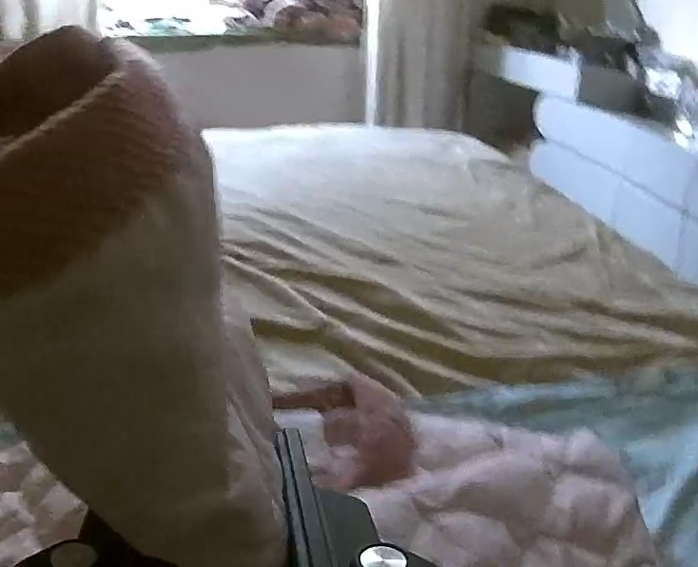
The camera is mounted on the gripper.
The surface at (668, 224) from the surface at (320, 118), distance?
5.6 feet
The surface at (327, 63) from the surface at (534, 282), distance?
7.0 feet
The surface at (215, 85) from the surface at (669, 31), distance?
6.6 feet
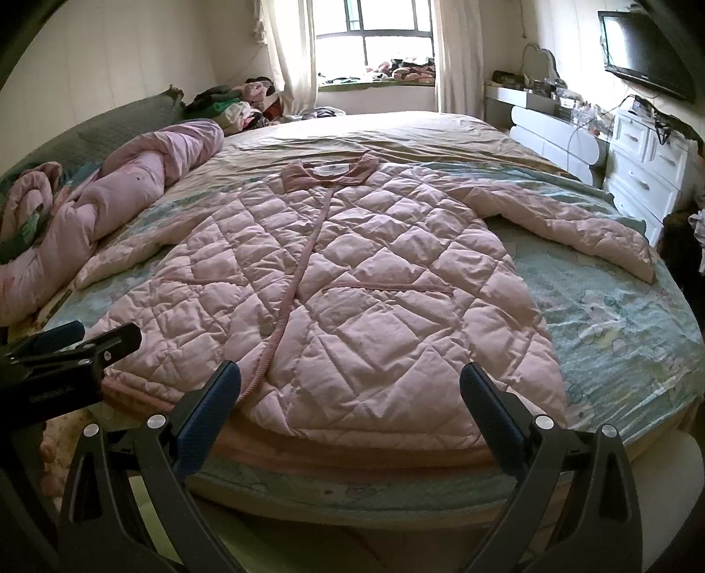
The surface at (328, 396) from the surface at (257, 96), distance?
8.1 feet
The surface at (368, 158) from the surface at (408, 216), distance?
0.9 feet
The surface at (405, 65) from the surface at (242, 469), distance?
10.5 feet
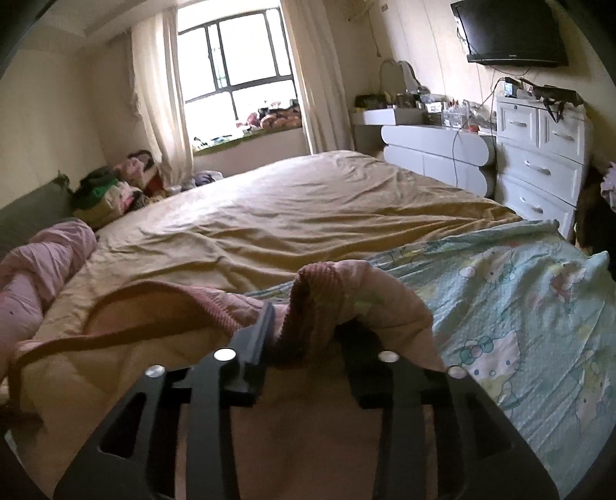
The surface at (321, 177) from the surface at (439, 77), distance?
5.1 feet
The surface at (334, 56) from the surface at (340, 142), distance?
3.4 feet
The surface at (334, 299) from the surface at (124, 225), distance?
4.8 feet
